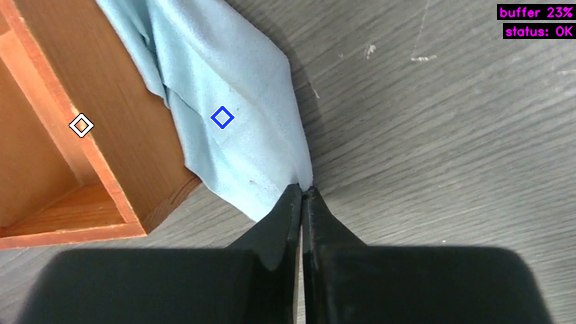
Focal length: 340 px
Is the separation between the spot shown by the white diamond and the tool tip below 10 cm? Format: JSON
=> {"estimate": true}
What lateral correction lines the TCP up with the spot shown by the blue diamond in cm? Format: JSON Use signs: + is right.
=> {"right_cm": -3.1}
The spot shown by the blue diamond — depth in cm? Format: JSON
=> {"estimate_cm": 13.6}
